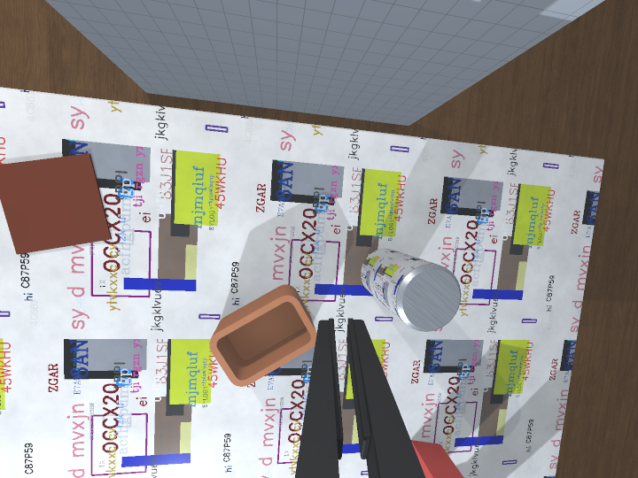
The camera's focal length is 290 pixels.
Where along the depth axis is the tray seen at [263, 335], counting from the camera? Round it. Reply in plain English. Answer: I'd estimate 37 centimetres.
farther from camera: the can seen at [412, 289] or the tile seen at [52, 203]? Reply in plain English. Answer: I think the tile.
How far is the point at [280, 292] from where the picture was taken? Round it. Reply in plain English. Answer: Maybe 34 centimetres.
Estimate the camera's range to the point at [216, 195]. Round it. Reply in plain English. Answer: Estimated at 35 centimetres.
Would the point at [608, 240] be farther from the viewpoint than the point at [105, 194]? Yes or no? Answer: yes
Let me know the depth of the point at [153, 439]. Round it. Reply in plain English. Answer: Roughly 36 centimetres.
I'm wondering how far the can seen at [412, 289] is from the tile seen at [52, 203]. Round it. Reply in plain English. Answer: Straight line: 40 centimetres.
